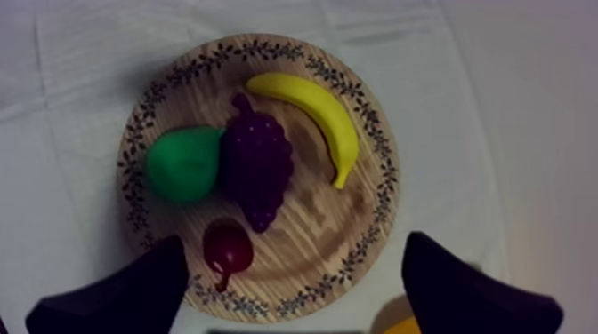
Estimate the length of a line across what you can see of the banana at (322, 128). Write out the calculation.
Actual size ≈ 12.5 cm
Opposite edges: (272, 72), (353, 163)
Size in the image = sqrt((353 - 272)^2 + (163 - 72)^2) = 122 px
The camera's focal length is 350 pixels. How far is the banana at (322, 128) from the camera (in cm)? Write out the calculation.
Distance from the camera = focal length * actual size / size in the image = 350 * 12.5 / 122 = 35.9 cm
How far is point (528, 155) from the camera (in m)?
0.43
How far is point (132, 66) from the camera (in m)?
0.31
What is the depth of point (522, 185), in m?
0.45
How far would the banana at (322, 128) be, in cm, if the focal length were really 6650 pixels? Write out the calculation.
Distance from the camera = focal length * actual size / size in the image = 6650 * 12.5 / 122 = 681.4 cm
